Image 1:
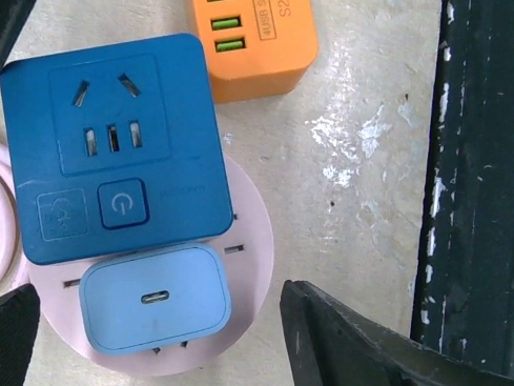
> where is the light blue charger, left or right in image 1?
left
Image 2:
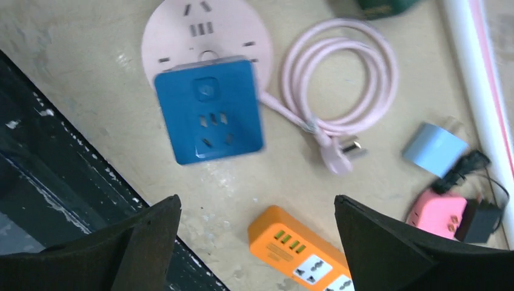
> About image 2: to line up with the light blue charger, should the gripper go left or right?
right
